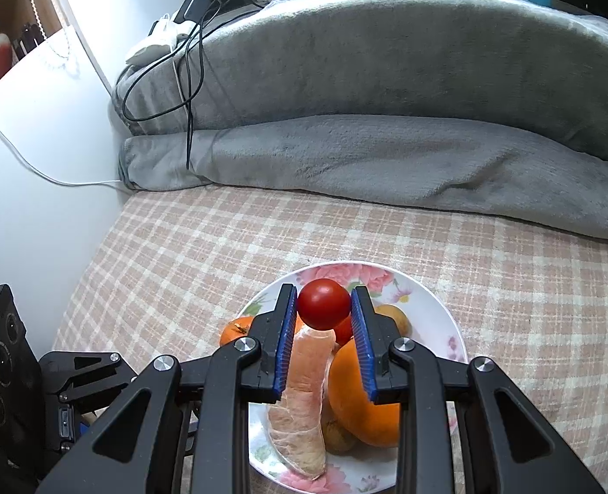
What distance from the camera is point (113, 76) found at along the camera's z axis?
0.35m

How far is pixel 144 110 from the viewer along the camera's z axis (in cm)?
37.3

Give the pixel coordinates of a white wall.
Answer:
(24, 226)

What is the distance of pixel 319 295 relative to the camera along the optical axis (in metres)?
0.12

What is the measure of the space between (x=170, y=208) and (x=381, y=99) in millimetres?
338

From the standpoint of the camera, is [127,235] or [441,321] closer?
[441,321]

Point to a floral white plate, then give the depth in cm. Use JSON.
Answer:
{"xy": [423, 307], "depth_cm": 17.4}

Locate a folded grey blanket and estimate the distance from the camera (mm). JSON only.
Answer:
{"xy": [405, 159], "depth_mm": 237}

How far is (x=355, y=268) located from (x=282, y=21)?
0.24m

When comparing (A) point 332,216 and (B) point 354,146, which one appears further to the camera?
(A) point 332,216

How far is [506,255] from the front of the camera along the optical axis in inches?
7.64

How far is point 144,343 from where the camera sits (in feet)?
0.85

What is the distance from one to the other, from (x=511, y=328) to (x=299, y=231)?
0.23 m

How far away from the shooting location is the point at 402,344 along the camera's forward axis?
3.13 inches

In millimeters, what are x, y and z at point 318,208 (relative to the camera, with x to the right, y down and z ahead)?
(16, -42, 294)

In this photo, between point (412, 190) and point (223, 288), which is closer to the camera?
point (412, 190)

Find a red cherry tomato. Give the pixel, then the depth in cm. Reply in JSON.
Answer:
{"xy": [324, 309], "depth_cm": 12.1}

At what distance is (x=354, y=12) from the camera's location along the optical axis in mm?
161

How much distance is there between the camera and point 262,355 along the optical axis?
8.1 cm

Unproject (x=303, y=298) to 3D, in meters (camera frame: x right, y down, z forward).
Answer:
(-0.001, 0.024, 0.125)

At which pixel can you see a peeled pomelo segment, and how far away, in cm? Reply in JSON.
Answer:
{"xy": [300, 404], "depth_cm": 15.0}
